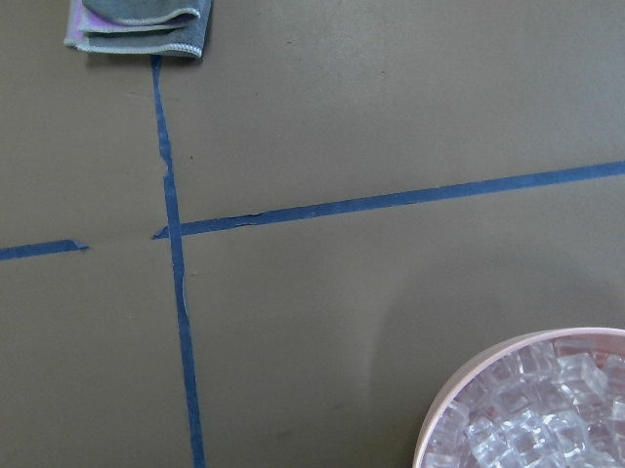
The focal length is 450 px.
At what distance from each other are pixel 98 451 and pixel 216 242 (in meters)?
0.196

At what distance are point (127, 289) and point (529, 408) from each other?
0.310m

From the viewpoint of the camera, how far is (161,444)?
1.188 feet

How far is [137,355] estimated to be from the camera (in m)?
0.367

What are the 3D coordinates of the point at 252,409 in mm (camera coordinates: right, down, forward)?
(-49, 141, 358)

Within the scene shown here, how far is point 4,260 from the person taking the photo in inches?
14.94

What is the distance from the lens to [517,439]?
0.285m

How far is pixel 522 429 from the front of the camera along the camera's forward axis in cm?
28.6

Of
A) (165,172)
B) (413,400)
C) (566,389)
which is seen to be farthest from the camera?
(165,172)

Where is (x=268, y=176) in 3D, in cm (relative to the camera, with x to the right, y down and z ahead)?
(-3.7, -4.5, 36.6)

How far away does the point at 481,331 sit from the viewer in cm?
34.8

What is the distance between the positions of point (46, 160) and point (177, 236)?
132mm

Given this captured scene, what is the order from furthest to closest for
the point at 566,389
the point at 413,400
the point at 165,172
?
1. the point at 165,172
2. the point at 413,400
3. the point at 566,389

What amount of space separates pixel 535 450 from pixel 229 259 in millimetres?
251

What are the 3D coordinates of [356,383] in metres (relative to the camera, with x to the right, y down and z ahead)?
(0.034, 0.118, 0.353)

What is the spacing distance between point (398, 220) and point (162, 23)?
9.73 inches

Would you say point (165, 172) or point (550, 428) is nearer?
point (550, 428)

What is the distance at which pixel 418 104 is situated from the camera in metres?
0.360

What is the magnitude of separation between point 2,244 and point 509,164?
1.382 feet

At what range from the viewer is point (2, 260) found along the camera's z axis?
0.380m

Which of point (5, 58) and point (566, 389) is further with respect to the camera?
point (5, 58)

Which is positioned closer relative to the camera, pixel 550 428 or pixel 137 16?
pixel 550 428

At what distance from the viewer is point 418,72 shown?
0.361 m
